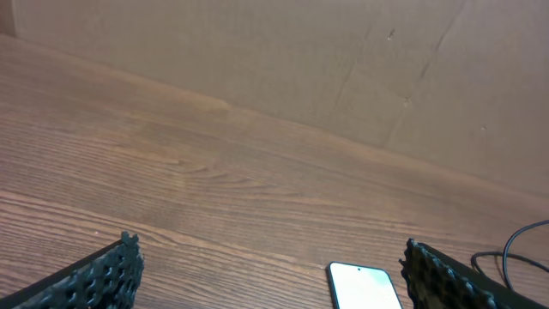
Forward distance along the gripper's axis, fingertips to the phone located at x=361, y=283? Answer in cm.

about 13.7 cm

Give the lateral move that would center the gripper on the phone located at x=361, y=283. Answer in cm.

right 9.3 cm

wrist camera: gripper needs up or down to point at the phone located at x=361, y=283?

down

